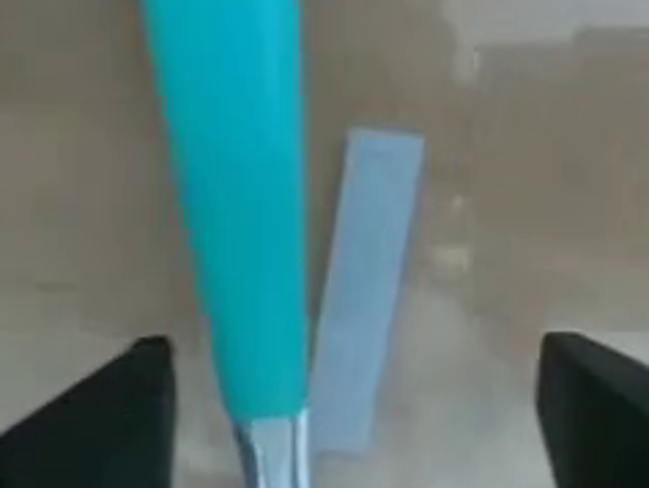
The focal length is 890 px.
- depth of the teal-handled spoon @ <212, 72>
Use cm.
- 8.7 centimeters.
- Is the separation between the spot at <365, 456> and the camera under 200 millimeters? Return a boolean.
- True
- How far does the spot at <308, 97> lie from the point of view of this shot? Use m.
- 0.108 meters.
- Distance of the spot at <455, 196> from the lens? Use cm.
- 11.3 centimeters.
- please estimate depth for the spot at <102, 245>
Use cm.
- 11.4 centimeters.
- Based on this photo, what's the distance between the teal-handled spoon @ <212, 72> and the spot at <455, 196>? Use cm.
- 3.9 centimeters.
